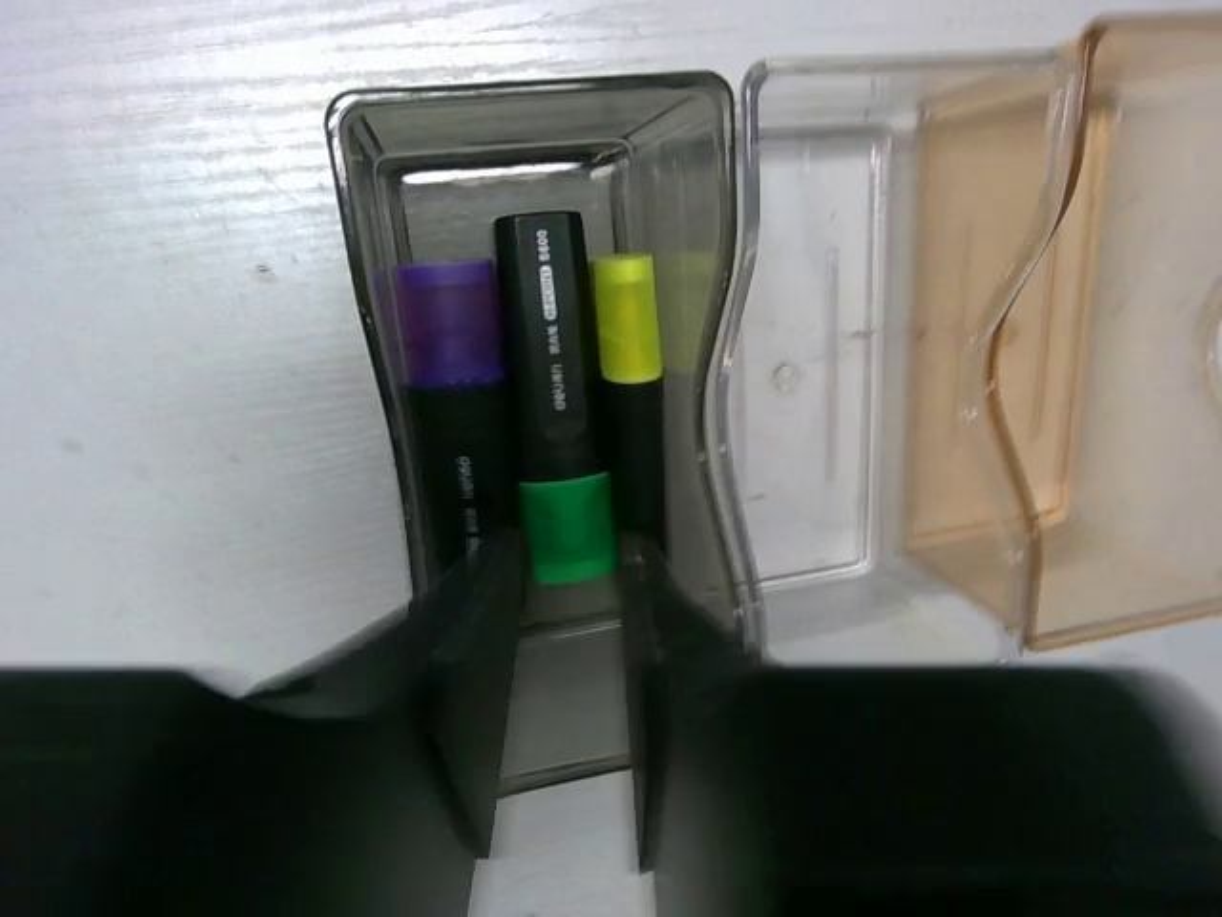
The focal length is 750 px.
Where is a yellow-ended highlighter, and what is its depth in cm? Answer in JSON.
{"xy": [625, 300], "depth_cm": 19.6}
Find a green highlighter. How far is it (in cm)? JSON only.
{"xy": [541, 247], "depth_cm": 19.7}
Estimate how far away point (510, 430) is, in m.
0.212
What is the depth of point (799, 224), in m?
0.227
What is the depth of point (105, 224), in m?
0.187
